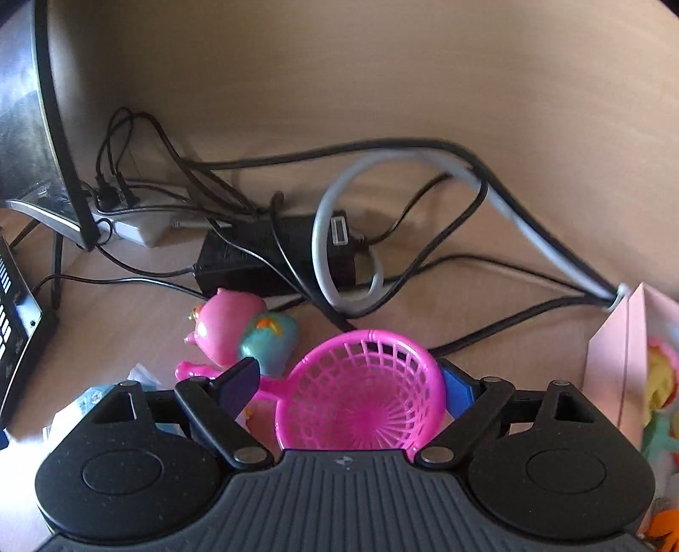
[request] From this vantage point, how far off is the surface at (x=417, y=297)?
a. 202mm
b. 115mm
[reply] a.
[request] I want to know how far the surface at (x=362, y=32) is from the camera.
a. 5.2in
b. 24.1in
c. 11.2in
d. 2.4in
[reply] a.
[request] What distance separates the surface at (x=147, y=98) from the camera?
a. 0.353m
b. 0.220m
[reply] b.
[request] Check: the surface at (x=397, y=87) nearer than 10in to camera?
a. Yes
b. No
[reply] a.
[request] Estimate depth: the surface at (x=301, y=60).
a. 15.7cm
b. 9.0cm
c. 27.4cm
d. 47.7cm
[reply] a.
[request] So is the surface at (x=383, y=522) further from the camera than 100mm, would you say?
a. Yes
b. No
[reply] b.
